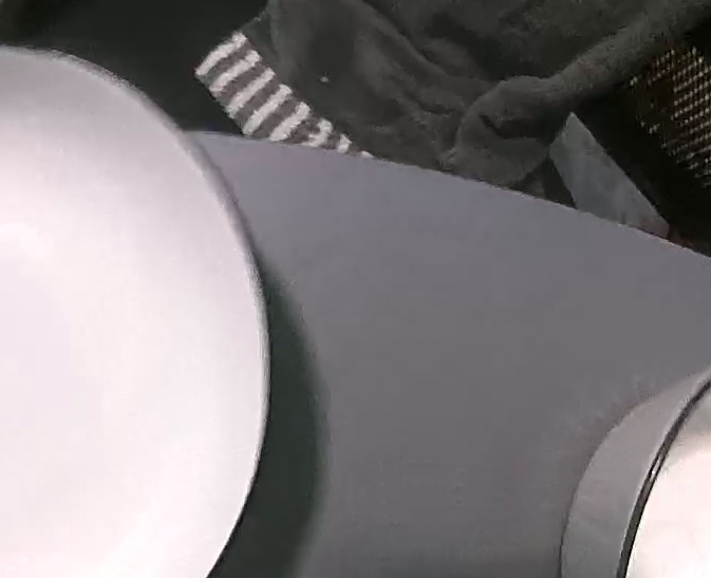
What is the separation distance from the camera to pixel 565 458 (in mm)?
180

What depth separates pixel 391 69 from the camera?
1.187 ft

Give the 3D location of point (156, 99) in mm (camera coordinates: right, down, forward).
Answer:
(-113, -119, 379)

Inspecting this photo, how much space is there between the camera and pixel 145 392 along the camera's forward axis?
0.159 metres

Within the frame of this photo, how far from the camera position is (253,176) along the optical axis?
0.179 m

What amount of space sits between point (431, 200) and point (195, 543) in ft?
0.366

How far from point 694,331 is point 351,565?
131 mm

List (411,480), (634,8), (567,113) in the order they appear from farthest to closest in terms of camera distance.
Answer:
(567,113) → (634,8) → (411,480)

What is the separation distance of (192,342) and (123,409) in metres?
0.026

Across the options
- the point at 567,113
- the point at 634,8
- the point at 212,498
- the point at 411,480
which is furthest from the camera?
the point at 567,113

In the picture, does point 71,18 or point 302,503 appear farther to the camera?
point 71,18

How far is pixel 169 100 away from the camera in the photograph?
0.379m

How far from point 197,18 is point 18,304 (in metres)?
0.293

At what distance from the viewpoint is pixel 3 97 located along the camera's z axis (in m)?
0.149

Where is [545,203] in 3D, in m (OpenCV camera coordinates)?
(0.057, -0.027, 0.190)

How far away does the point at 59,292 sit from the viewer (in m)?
0.160

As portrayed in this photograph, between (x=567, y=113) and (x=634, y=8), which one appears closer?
(x=634, y=8)

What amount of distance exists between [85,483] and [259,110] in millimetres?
269

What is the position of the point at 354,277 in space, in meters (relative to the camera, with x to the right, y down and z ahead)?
(0.000, -0.003, 0.179)

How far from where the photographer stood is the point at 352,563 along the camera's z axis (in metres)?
0.167

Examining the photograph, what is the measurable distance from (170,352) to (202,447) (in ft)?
0.083

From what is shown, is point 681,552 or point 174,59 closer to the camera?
point 681,552

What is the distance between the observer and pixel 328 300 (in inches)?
6.95
